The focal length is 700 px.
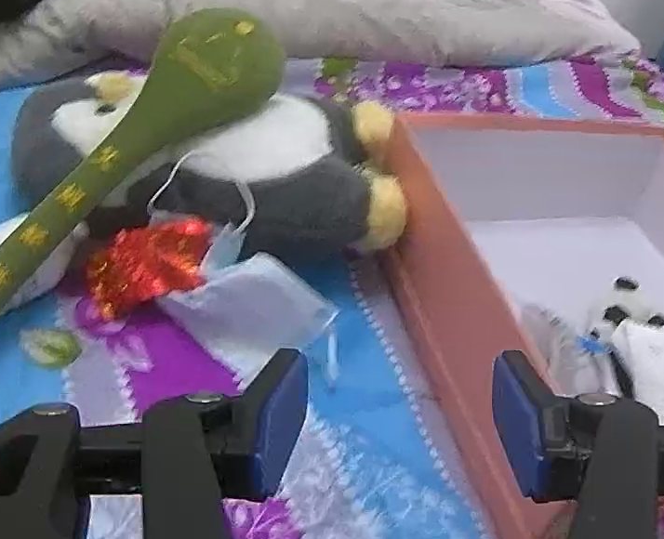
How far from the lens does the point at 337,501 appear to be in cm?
40.8

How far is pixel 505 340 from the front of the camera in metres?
0.402

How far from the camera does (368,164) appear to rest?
59.2 centimetres

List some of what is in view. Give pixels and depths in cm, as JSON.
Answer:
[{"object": "long green plush stick", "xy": [77, 205], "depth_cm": 45.1}, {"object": "orange box", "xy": [458, 271], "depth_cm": 45.9}, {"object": "face mask", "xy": [254, 304], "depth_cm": 47.7}, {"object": "small panda toy", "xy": [621, 304], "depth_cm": 51.3}, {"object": "grey penguin plush", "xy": [254, 170], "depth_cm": 50.1}]

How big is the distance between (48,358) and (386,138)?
0.319 m

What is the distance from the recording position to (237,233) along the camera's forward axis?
49.4 cm

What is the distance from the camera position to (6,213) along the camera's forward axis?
0.532m

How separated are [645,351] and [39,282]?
0.440 metres

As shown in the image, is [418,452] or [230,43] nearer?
[418,452]

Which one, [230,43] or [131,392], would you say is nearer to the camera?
[131,392]

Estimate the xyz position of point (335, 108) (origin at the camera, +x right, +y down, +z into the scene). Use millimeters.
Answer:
(2, -139, 591)

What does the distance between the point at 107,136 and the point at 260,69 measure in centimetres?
12.9

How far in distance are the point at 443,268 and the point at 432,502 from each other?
163 mm

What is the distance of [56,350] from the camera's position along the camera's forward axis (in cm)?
45.4

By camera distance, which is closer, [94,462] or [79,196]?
[94,462]

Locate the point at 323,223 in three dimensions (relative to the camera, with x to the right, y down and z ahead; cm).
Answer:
(-0.6, -3.3, 49.7)

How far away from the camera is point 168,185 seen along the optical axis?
49.8 cm

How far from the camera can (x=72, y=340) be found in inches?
18.27
